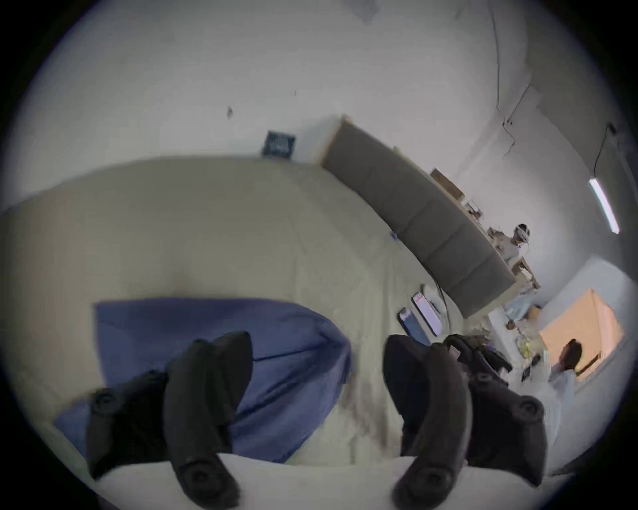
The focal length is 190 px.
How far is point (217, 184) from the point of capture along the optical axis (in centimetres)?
55.7

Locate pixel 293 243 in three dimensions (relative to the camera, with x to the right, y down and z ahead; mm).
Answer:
(-71, -33, 517)

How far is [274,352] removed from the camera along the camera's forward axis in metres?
0.278

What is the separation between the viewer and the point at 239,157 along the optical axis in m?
0.753

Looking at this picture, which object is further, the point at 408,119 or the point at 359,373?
the point at 408,119

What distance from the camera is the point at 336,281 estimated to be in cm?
49.2

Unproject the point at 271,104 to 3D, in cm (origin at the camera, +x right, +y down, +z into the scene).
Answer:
(-21.7, -68.6, 65.9)

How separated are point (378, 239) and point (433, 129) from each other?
179.6 centimetres

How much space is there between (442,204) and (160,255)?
920 millimetres

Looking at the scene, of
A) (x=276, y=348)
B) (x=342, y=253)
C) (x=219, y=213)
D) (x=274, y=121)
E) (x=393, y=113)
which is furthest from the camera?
(x=393, y=113)

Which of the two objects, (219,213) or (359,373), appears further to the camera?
(219,213)

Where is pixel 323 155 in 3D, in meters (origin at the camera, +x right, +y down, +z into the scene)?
(0.024, -0.596, 1.021)

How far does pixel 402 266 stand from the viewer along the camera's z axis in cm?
66.2

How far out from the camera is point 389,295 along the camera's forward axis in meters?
0.543

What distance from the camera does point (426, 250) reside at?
2.331 ft

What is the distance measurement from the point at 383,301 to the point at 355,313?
116mm

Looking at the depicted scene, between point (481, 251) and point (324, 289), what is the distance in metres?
0.624

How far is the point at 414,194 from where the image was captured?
2.320 feet

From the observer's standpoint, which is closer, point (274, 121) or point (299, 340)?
point (299, 340)

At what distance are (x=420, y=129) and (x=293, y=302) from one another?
6.321 feet

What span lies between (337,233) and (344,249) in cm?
7.5

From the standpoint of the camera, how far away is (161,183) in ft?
1.478

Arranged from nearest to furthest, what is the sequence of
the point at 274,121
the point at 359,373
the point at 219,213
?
the point at 359,373 < the point at 219,213 < the point at 274,121
